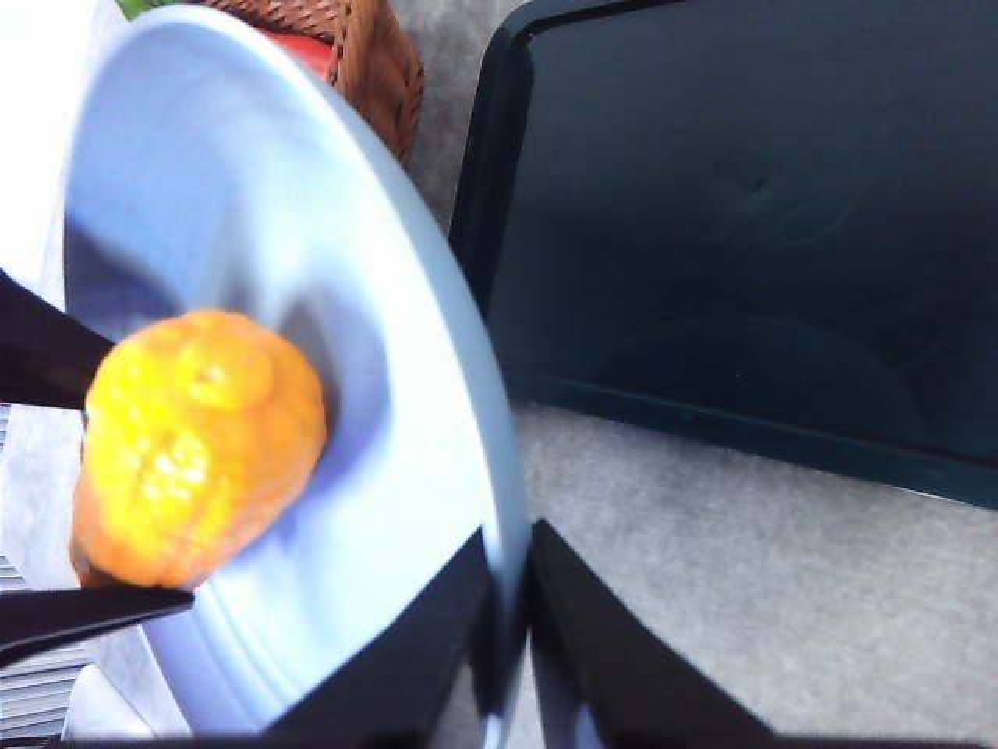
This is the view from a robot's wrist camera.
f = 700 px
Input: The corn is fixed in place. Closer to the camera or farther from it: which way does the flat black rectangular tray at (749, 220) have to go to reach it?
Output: closer
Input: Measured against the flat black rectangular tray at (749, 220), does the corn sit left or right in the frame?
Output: left
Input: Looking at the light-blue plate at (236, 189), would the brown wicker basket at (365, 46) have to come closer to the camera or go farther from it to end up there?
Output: closer
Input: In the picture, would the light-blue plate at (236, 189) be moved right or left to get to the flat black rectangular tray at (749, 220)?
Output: right
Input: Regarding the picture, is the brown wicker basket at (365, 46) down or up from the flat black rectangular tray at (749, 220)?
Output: up
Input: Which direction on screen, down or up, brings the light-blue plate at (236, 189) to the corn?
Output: down
